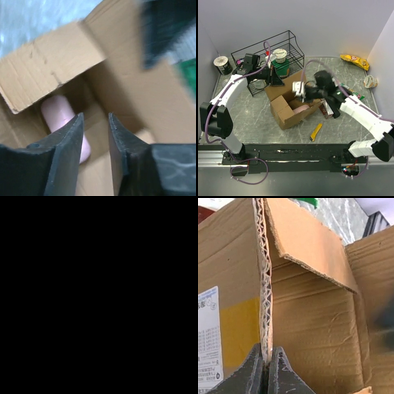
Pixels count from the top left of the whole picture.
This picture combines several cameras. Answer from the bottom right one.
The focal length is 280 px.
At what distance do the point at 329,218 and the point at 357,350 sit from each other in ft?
1.307

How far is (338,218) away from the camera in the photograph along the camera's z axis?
66.6 centimetres

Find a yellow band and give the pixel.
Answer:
[238,326]

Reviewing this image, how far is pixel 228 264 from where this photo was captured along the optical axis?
9.24 inches

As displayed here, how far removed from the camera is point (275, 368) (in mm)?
105

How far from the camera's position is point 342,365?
1.061 ft

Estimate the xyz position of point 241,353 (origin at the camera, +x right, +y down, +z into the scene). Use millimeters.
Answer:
(-41, 43, 204)

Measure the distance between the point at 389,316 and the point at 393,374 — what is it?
0.119 meters

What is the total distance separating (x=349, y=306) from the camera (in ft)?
1.082

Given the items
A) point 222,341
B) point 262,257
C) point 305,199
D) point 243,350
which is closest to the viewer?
point 262,257

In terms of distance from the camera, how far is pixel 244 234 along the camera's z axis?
0.223 meters

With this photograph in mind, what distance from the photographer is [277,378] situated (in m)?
0.095

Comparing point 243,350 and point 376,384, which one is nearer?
point 243,350

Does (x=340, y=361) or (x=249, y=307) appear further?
(x=340, y=361)

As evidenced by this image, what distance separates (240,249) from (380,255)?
16.6cm

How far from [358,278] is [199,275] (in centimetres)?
17.8

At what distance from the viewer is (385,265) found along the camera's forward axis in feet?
1.025

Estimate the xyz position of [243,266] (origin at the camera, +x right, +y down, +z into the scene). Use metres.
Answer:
(-0.042, -0.023, 0.220)
